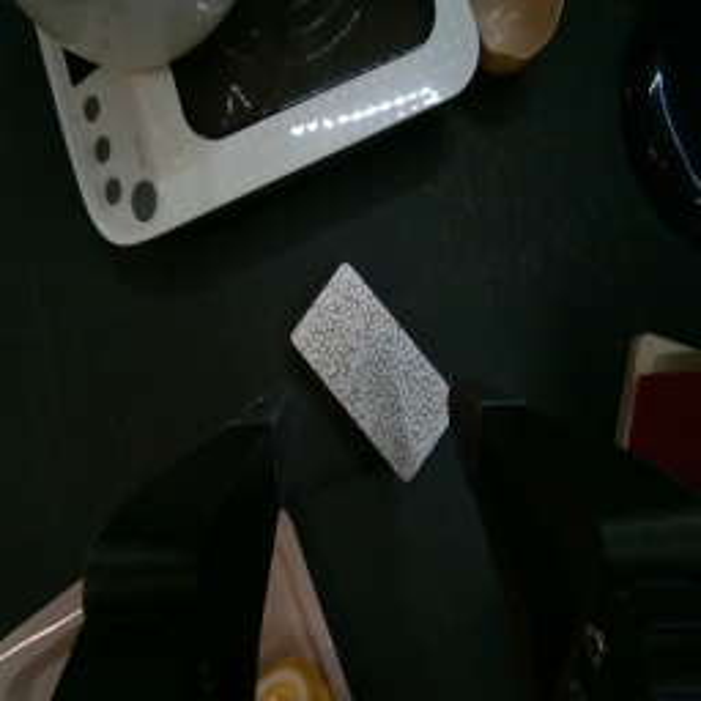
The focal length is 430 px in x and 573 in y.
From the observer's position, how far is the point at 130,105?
0.189 metres

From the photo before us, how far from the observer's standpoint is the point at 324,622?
0.652ft

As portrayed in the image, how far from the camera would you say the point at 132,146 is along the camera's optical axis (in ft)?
0.619

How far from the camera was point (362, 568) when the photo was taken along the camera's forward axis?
0.691 feet

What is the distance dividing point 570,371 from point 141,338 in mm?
216

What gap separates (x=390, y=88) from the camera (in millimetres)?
191

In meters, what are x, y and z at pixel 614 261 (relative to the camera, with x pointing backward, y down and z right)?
(-0.219, -0.035, 0.136)

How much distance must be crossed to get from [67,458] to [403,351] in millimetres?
167

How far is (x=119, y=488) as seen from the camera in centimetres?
20.8

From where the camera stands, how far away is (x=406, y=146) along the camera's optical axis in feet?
0.727

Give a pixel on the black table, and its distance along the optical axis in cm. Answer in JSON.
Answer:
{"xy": [193, 357], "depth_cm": 21.3}

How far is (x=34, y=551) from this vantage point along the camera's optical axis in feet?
0.670

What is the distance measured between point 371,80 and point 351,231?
0.175 ft

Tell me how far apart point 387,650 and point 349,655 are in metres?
0.019

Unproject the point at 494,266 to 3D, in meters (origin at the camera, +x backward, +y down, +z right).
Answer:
(-0.218, -0.032, 0.073)
